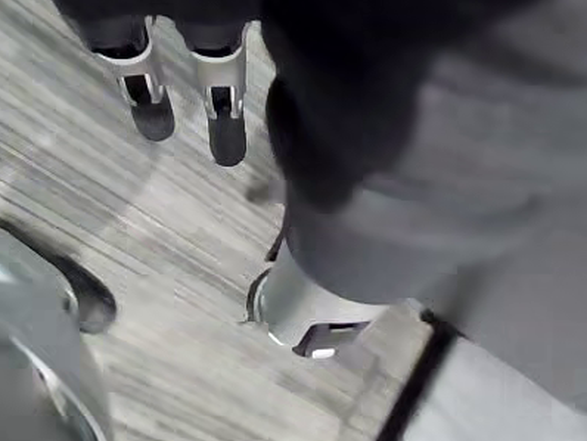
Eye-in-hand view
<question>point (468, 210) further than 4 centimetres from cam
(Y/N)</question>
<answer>Y.</answer>
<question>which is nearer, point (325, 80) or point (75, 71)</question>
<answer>Point (325, 80).</answer>
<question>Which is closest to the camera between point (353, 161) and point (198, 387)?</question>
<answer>Point (353, 161).</answer>
